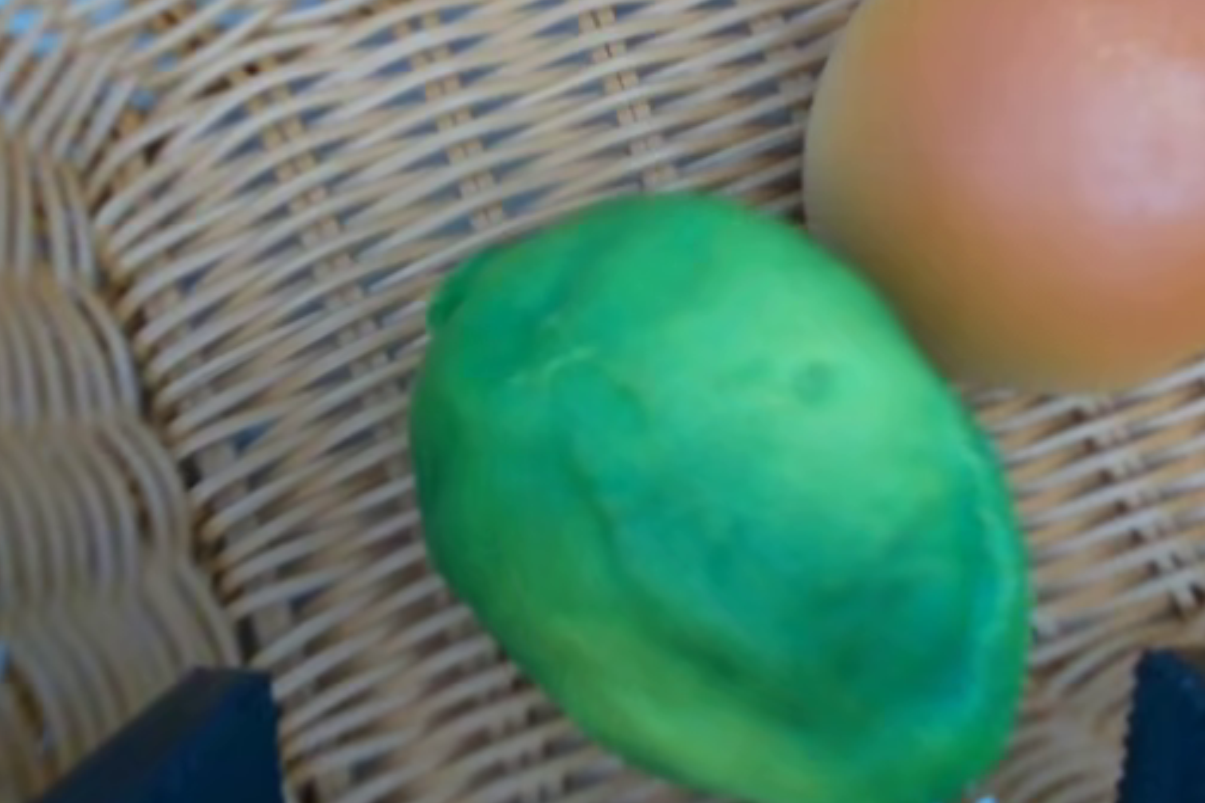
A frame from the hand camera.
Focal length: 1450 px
In the real world, the longest dimension of the green fruit seen at (x=718, y=507) is about 7.8 cm.
From the camera's viewpoint, the farther of the green fruit seen at (x=718, y=507) and the peach seen at (x=1067, y=137) is the peach.
Edge to edge, the green fruit seen at (x=718, y=507) spans 5.4 cm.
